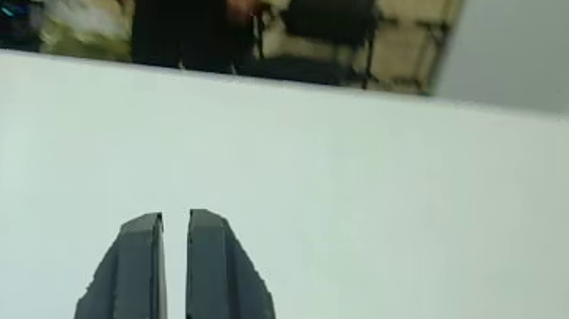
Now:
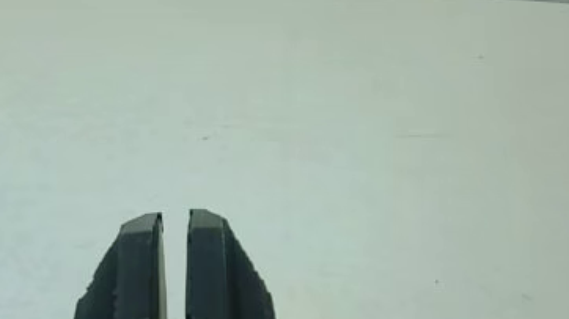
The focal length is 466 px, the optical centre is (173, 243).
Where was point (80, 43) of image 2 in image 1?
[135, 134]
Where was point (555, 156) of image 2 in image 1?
out of view
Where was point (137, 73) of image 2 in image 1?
[190, 174]
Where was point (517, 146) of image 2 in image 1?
[567, 294]
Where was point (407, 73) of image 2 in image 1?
[452, 195]
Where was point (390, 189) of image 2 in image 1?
out of view
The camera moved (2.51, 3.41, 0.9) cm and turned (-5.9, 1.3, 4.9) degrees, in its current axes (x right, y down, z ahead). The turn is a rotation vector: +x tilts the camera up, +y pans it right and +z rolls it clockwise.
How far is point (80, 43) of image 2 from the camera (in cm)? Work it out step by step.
In image 1: (135, 134)
Lens distortion: small
Without the rotation = (135, 134) rotated by (5.9, -1.3, -4.9) degrees = (111, 86)
Shift in y = 86 - 43 = 43 px
Pixels from centre = 86 - 243 = -157 px
Depth = (focal length * move down - pixels from centre * move ahead) / shift = (466 * 3.41 - (-157) * 0.9) / 43 = (1589.06 - (-141.3)) / 43 = 1730.36 / 43 = 40.2 cm
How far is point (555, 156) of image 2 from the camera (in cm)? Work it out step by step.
In image 1: out of view, so can't triangulate
Depth ~ 23.3 cm
